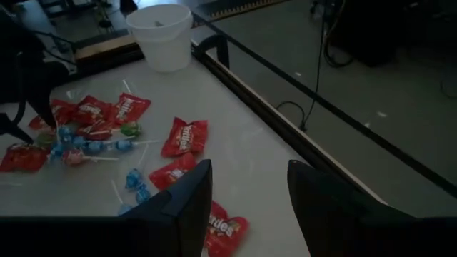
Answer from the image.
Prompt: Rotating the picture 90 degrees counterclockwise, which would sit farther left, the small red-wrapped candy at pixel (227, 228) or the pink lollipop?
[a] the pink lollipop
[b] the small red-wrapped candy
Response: a

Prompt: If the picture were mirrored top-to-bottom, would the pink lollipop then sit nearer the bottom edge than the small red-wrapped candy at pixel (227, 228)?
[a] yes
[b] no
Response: a

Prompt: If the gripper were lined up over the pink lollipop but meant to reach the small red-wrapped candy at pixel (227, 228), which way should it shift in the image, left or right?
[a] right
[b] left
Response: a

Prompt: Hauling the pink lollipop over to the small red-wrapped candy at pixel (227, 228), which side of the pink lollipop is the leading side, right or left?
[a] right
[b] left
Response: a

